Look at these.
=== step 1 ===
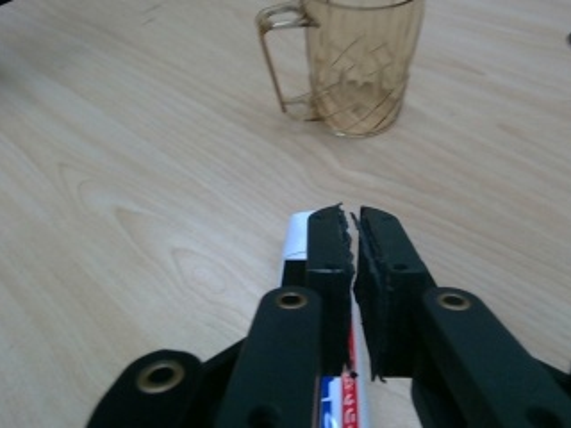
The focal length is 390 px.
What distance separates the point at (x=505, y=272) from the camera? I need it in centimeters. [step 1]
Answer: 21.6 centimeters.
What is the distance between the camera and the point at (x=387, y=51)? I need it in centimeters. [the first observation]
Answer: 23.8 centimeters.
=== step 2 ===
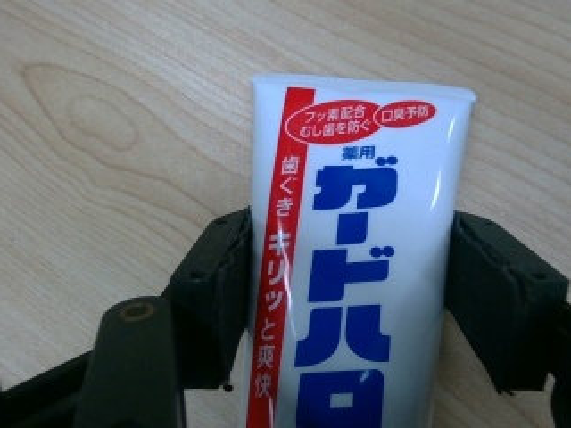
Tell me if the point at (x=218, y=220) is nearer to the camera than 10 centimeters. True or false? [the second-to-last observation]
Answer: False.
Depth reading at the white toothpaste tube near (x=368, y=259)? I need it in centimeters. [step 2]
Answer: 8.8 centimeters.
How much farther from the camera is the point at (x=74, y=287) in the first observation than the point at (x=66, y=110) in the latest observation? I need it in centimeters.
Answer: 11.5 centimeters.
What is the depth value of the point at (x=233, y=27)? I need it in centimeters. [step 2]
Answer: 12.0 centimeters.
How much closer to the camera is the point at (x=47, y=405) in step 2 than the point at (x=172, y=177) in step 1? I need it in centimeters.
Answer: 22.1 centimeters.
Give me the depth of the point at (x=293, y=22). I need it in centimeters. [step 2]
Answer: 11.7 centimeters.
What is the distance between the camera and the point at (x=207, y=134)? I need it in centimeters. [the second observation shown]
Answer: 11.8 centimeters.
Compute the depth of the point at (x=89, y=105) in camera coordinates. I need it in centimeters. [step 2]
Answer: 12.4 centimeters.
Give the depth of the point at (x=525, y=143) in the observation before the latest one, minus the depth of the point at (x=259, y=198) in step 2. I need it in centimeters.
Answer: 18.5 centimeters.
